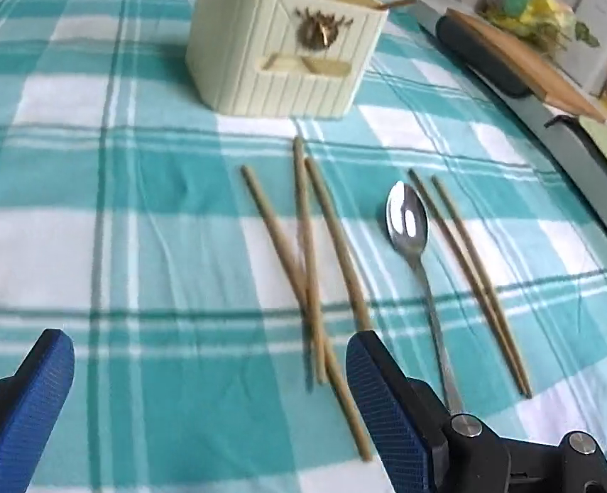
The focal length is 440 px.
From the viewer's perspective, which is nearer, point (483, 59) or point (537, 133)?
point (537, 133)

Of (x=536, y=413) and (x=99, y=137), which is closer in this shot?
(x=536, y=413)

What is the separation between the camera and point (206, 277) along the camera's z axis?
256mm

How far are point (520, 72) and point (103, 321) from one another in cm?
67.7

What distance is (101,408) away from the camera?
18.3 centimetres

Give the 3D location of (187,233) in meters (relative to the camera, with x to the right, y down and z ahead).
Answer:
(-0.074, -0.008, 0.273)

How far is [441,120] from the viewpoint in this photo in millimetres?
518

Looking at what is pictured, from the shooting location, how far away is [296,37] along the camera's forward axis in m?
0.337

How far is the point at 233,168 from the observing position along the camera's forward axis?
33.0 cm

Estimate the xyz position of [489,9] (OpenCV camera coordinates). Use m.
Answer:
(0.508, -0.578, 0.933)

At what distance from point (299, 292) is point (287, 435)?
91 mm

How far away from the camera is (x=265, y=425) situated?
0.210 metres

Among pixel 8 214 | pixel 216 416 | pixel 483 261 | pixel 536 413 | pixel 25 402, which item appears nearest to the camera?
pixel 25 402

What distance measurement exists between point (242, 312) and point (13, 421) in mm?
183

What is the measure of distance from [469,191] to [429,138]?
84 millimetres

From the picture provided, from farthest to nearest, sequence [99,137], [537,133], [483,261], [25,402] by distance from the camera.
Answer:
[537,133], [483,261], [99,137], [25,402]

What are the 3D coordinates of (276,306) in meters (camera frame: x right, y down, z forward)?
(-0.016, 0.036, 0.261)

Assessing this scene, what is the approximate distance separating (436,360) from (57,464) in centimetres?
23.0

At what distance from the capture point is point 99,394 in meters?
0.188

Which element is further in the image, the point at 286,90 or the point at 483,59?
the point at 483,59

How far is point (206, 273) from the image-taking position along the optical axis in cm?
25.9

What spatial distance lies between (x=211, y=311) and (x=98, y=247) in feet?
0.259

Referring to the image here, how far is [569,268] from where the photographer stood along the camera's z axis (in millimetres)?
410
